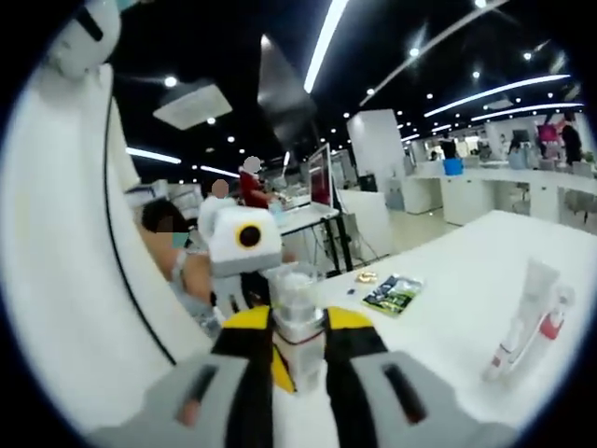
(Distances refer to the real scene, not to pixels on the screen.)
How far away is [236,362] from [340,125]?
599.7 centimetres

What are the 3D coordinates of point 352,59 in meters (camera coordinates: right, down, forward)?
(0.814, -2.547, 2.178)

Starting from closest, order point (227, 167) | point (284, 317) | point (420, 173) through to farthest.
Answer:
point (284, 317) → point (420, 173) → point (227, 167)

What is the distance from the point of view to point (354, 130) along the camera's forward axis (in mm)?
4605

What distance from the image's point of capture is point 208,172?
5.057m

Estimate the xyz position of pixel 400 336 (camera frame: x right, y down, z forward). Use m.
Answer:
(0.196, 0.222, 0.297)

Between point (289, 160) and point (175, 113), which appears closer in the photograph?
point (175, 113)

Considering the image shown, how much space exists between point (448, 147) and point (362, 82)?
2.731 metres

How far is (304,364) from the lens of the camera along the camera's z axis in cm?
10.5

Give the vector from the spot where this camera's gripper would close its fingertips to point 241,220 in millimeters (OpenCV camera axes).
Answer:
(-66, -57, 48)

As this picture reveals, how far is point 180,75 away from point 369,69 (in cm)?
296.6

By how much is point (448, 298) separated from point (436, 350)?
16.0 centimetres

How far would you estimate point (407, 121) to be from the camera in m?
4.630

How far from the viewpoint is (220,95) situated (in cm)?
206.8

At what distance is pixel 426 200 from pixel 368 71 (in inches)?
104.83

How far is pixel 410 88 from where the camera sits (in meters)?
3.098

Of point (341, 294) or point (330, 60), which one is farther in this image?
point (330, 60)

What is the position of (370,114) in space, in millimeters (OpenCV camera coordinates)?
(1787, -2727, 4164)

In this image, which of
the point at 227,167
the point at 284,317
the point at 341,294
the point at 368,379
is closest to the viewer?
the point at 368,379

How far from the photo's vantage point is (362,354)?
0.221 feet

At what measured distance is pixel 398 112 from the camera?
459.2cm

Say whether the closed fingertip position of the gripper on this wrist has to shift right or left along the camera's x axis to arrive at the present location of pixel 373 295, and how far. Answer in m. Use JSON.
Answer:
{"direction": "right", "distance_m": 0.177}

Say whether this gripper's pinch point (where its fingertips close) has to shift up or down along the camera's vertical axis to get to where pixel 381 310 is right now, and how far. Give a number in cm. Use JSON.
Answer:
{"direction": "down", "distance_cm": 14.7}

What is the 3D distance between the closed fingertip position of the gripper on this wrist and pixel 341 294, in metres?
0.417

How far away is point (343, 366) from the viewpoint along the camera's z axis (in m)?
0.062

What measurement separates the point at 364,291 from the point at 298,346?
1.447ft

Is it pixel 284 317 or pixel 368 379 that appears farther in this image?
pixel 284 317
